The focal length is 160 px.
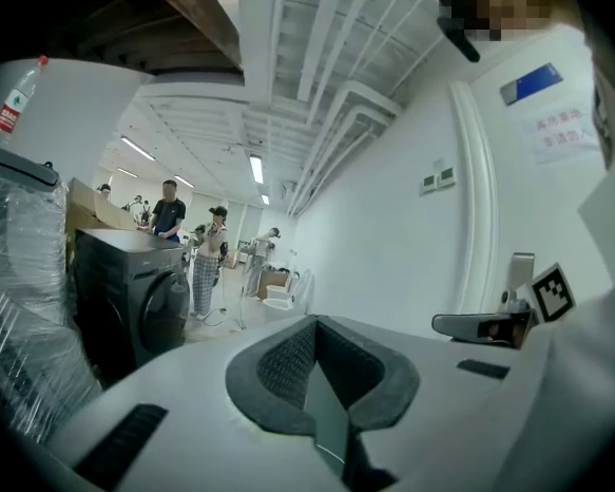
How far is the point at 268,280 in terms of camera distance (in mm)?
3284

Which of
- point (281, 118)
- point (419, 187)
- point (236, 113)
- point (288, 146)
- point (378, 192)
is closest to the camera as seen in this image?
point (419, 187)

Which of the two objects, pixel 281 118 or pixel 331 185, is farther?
pixel 331 185

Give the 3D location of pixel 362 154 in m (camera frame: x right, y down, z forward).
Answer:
(0.620, -1.035, 1.596)

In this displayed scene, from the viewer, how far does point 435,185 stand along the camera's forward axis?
2.094ft

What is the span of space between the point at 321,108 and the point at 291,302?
8.306 ft

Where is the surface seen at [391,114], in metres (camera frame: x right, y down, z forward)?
(0.716, -1.117, 1.015)

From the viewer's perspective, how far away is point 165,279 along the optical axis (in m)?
0.708

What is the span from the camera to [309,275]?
237.1 centimetres

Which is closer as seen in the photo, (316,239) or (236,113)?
(236,113)

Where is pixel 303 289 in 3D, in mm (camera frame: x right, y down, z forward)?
(-62, 639, 2283)

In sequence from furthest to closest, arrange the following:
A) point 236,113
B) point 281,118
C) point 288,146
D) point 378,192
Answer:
point 288,146 > point 236,113 > point 281,118 > point 378,192

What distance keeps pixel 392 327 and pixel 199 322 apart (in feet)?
7.416

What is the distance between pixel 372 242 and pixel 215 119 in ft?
8.985

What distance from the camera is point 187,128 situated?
2.018 m

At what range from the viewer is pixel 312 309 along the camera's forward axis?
6.794 ft

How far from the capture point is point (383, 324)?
2.687ft

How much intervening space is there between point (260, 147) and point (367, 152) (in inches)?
78.08

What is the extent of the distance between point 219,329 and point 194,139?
3.384 metres

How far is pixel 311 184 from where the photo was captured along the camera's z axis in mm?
2893

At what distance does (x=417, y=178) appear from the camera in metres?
0.769

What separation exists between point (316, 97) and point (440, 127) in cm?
100.9
